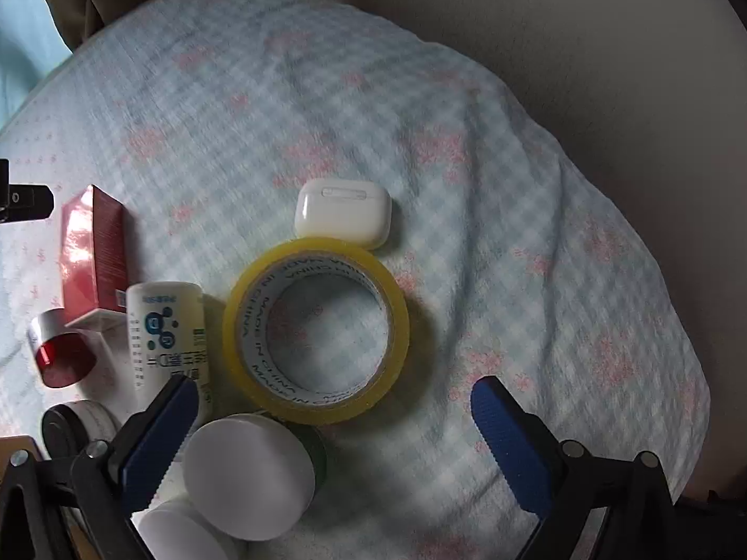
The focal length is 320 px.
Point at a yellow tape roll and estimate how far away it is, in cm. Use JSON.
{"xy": [292, 261], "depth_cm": 17.1}
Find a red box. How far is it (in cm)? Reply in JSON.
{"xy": [93, 263], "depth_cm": 17.8}
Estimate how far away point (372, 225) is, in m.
0.19
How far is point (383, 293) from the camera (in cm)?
16.0
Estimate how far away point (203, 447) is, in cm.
13.6
